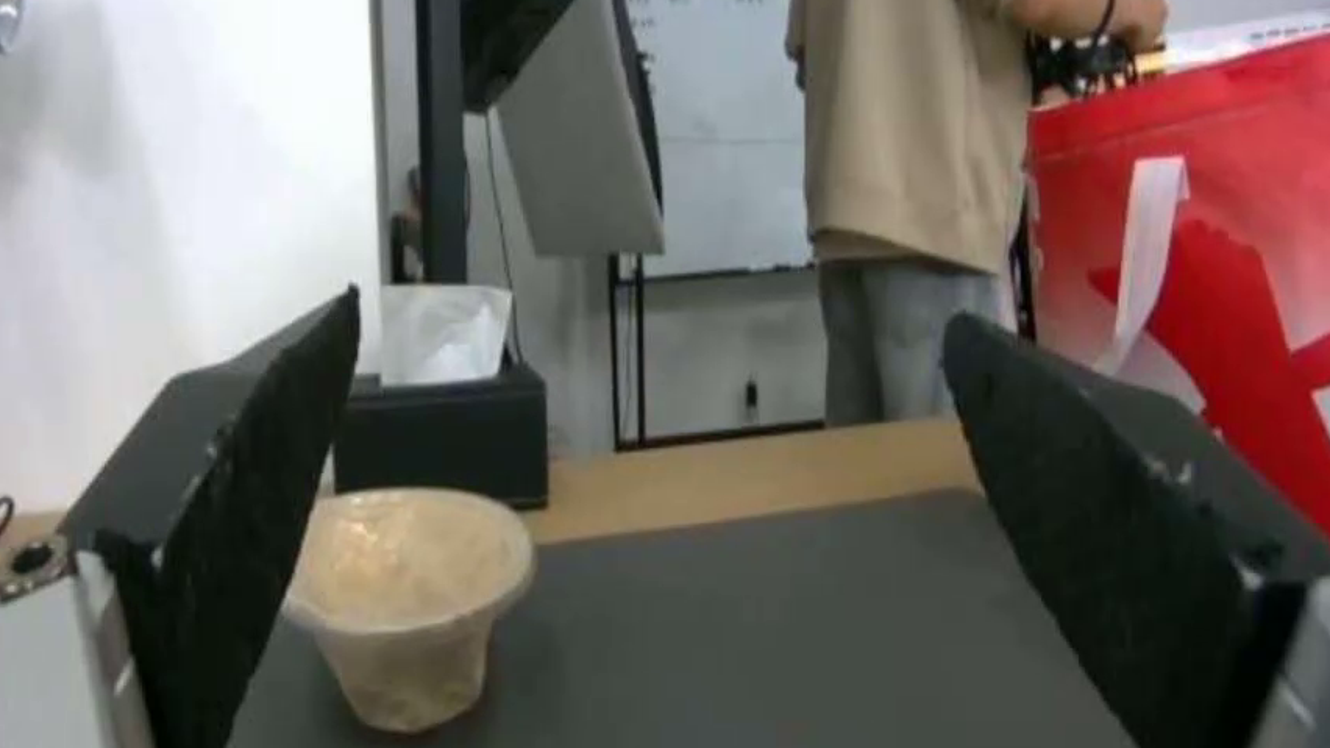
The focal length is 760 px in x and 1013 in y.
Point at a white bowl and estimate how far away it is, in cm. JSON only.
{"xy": [406, 575], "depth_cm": 50.4}
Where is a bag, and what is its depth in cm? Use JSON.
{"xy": [1187, 189], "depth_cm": 48.1}
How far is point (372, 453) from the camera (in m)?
0.704
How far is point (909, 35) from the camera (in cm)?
120.6
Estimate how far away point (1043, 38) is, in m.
1.115
